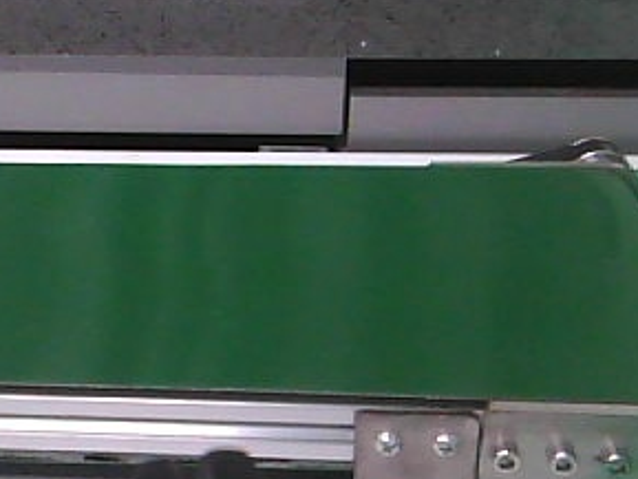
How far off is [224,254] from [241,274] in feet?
0.05

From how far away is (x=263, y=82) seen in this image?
1.984ft

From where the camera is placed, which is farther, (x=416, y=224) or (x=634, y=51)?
(x=634, y=51)

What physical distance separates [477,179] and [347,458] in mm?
152

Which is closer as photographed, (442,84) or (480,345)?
(480,345)

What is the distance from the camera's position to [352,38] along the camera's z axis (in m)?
0.58

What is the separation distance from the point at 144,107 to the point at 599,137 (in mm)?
252

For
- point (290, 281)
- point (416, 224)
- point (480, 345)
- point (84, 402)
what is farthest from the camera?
point (416, 224)

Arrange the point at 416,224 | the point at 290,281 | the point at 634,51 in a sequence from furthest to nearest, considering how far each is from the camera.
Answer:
1. the point at 634,51
2. the point at 416,224
3. the point at 290,281

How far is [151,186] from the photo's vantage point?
41.7 centimetres

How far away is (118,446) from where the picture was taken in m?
0.31

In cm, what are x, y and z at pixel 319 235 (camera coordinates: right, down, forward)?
(0.0, -0.2, 38.9)

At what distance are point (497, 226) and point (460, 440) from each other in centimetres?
11.0

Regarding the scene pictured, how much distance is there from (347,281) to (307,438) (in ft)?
0.22

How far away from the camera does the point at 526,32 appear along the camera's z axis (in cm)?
57.7

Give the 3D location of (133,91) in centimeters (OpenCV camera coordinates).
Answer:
(-10.4, -8.4, 60.6)

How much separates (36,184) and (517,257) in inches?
7.19

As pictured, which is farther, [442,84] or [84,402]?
[442,84]

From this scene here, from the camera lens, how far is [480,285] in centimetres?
36.3

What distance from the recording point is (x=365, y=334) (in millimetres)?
336

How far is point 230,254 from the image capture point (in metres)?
0.38

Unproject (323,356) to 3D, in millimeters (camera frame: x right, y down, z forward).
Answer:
(1, 35, 325)

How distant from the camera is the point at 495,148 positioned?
2.062ft
